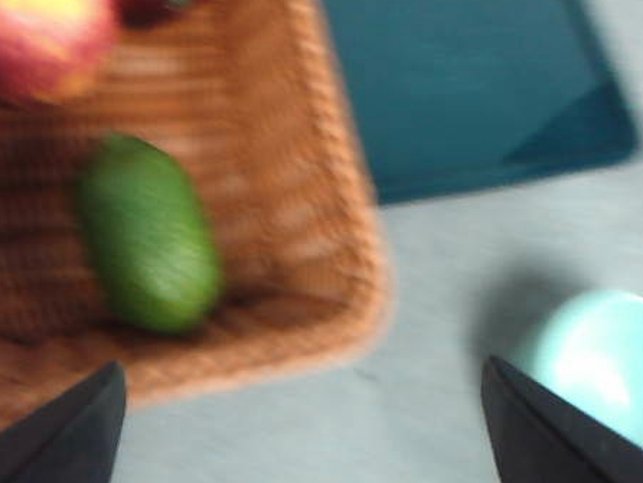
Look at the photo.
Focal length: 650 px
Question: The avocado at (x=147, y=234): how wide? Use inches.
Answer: 2in

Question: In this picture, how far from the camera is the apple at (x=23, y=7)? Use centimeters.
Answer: 25cm

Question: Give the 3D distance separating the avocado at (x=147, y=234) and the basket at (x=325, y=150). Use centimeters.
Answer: 9cm

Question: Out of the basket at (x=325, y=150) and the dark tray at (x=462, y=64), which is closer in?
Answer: the basket

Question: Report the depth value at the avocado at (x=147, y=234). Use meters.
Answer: 0.25m

